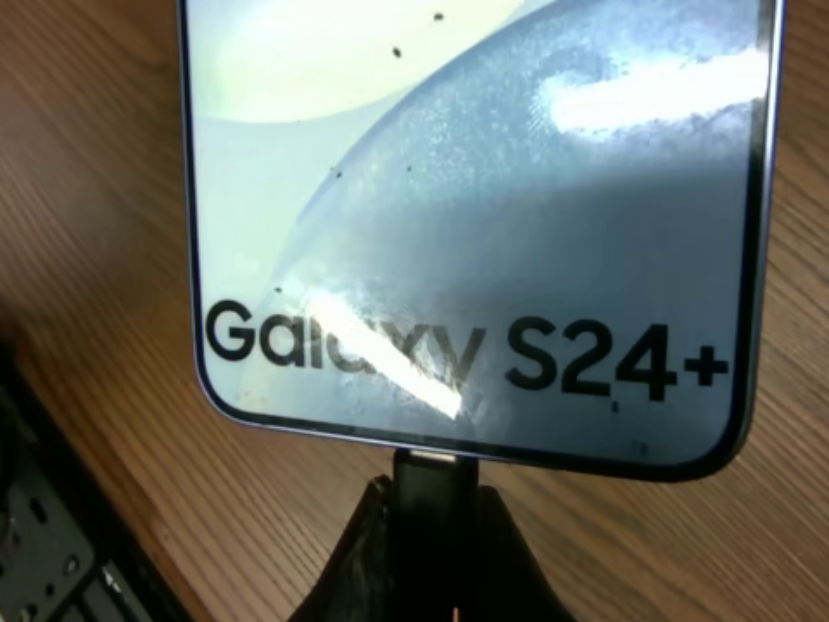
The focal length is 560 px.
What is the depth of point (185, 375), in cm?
30.9
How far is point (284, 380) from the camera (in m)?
0.078
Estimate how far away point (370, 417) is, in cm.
7.6
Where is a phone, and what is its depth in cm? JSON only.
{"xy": [480, 163], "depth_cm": 6.7}
